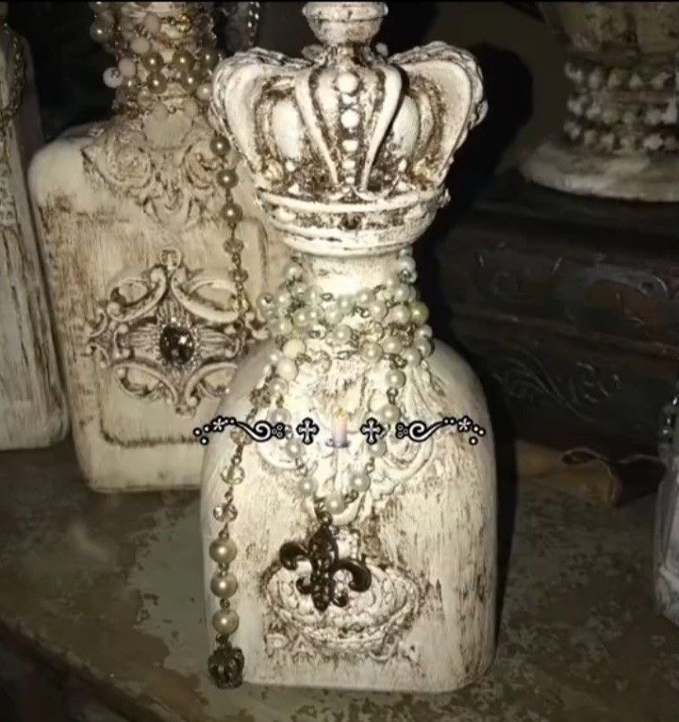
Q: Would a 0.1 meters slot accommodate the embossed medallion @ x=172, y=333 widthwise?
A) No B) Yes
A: B
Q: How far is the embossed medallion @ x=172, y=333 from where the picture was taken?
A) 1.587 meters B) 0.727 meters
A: B
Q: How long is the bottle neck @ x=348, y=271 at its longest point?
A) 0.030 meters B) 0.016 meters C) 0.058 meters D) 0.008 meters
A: A
